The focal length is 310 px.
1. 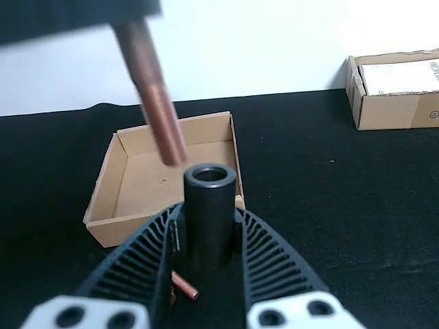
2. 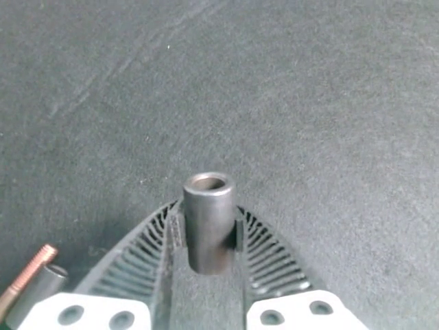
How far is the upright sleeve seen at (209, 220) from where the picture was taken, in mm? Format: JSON {"result_mm": 116}
